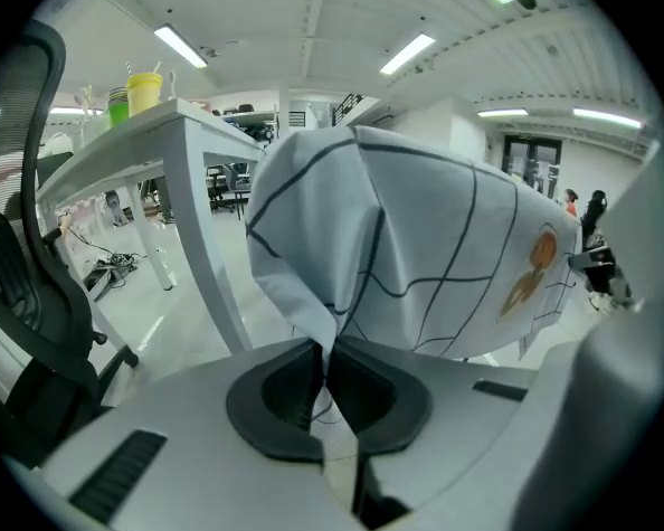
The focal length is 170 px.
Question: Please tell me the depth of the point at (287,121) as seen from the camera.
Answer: around 301cm

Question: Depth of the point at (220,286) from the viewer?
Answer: around 30cm

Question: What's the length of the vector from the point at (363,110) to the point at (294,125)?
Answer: around 531cm

